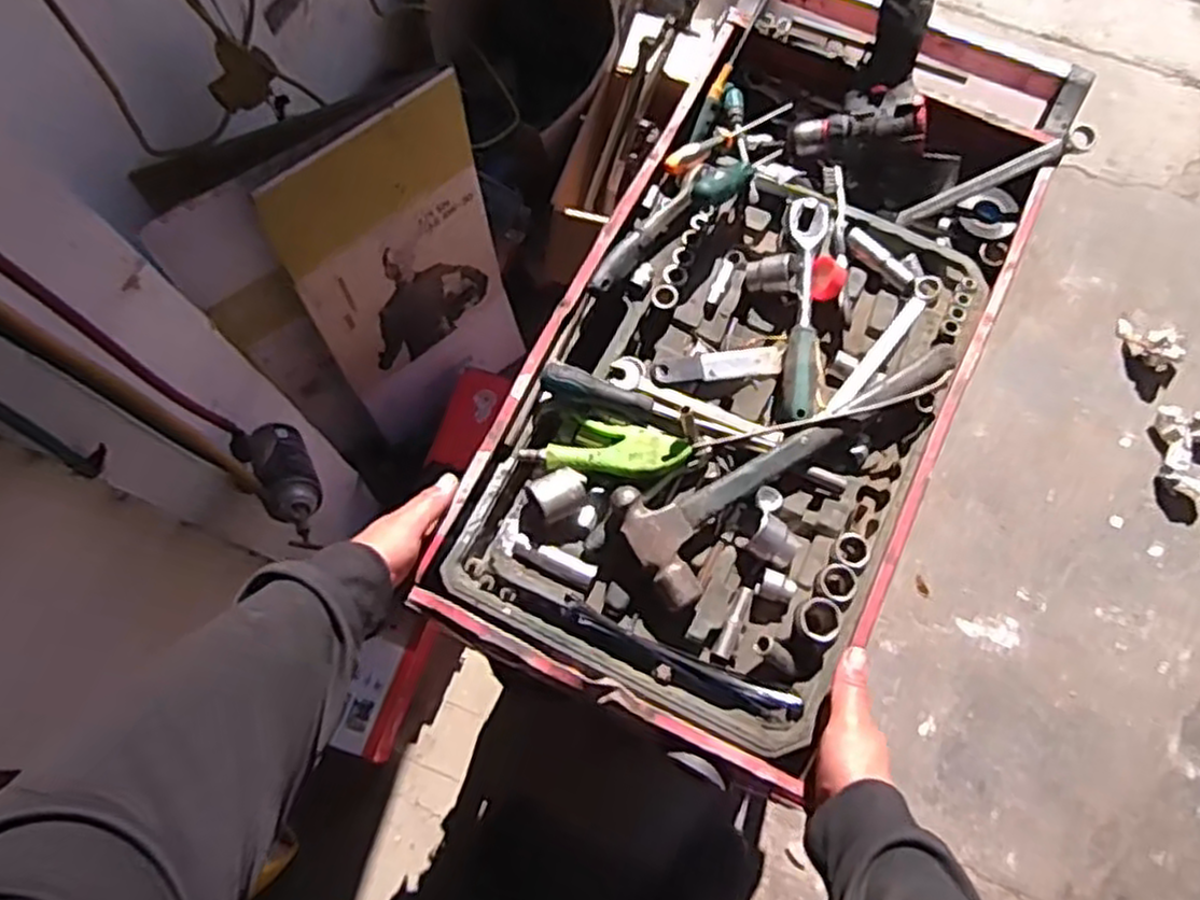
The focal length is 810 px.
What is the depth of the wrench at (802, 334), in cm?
79.3
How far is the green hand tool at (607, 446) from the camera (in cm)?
73.3
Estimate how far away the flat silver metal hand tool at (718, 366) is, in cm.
77.8
